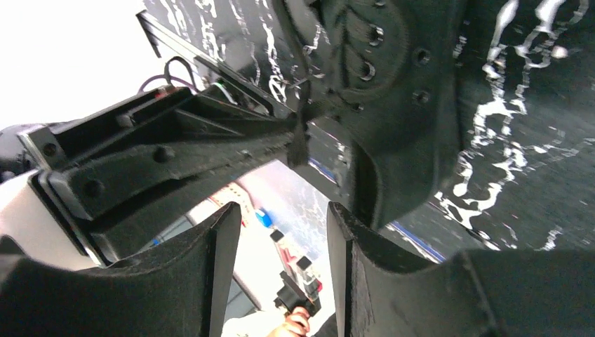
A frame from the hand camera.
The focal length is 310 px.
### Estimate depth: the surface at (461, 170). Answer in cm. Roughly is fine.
21

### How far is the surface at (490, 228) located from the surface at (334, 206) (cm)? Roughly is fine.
15

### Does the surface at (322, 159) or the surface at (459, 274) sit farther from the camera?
surface at (322, 159)

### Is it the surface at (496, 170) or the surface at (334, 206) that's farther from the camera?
surface at (496, 170)

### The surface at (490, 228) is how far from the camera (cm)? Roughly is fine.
22

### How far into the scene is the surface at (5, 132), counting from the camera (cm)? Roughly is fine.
20

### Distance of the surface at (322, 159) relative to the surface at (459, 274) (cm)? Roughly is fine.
33

